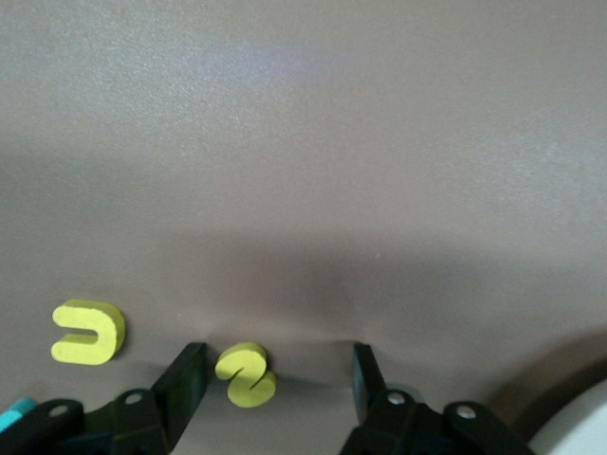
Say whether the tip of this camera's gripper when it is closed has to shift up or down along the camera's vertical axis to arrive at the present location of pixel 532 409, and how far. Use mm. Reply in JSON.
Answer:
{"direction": "down", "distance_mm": 20}

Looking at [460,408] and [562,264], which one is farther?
[562,264]

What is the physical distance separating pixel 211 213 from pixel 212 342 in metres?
0.053

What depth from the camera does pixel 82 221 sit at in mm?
141

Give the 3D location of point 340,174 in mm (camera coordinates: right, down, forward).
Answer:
(13, -21, 144)

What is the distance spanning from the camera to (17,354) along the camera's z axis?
14.7 centimetres

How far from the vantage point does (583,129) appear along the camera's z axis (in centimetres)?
14.6

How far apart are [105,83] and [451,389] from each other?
0.612 feet

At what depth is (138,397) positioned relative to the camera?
112 mm

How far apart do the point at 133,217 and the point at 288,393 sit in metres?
0.096

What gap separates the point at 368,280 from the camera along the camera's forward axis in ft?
0.492

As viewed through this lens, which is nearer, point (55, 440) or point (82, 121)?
point (55, 440)

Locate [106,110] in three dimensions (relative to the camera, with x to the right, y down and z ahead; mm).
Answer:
(-74, -44, 136)

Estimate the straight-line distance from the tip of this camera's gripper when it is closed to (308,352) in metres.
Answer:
0.018

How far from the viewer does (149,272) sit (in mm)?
145

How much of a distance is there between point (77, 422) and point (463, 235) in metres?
0.146

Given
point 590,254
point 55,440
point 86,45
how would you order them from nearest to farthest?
point 55,440 < point 86,45 < point 590,254

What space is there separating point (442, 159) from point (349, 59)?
0.174 ft

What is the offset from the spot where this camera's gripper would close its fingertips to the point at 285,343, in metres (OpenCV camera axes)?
(0.002, -0.012, -0.012)

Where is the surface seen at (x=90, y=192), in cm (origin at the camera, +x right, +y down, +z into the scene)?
(-8.3, -1.4, 14.0)

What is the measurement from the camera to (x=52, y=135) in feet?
0.447

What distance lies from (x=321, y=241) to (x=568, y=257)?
0.105 meters

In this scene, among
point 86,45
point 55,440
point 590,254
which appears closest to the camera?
point 55,440

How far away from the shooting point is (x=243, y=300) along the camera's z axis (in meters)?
0.149

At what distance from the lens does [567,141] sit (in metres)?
0.147

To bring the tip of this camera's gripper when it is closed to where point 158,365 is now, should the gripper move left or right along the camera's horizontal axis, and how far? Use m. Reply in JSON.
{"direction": "left", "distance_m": 0.050}
